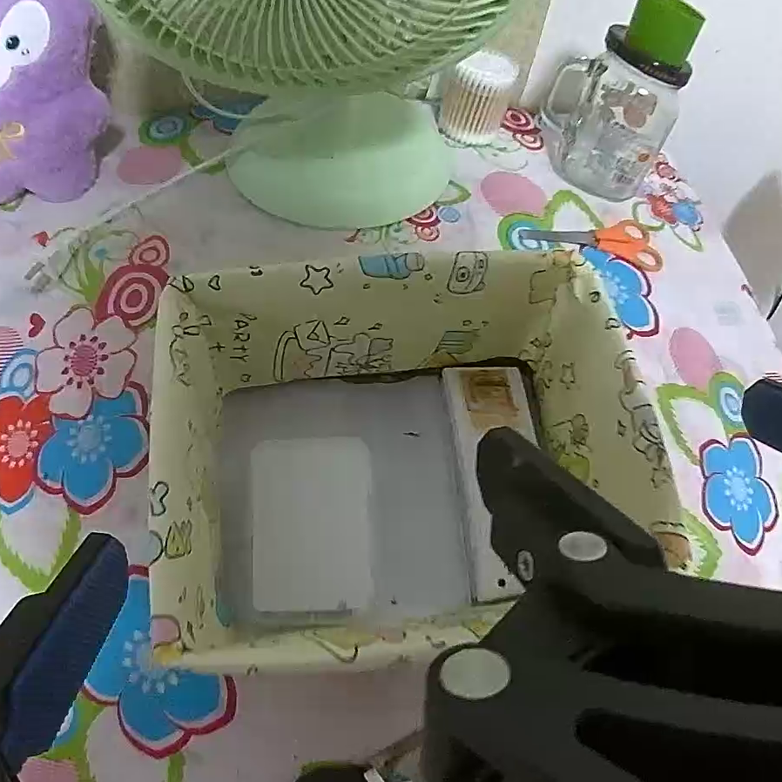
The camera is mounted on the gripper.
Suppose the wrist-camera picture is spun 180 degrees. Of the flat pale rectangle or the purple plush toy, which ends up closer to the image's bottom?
the purple plush toy

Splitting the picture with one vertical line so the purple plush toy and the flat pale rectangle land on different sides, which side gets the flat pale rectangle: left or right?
right

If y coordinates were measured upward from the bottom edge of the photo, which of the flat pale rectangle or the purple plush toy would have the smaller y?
the flat pale rectangle

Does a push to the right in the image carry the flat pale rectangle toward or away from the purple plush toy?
away from

